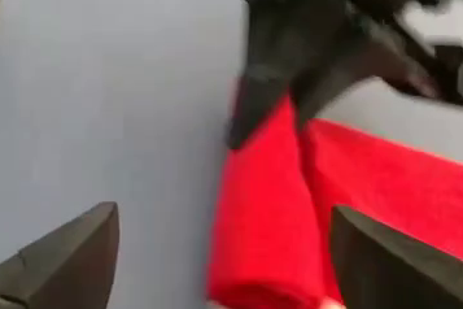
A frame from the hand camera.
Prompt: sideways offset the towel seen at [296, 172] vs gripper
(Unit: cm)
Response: Maybe 3.7 centimeters right.

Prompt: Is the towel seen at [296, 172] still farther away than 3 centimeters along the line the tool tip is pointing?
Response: Yes

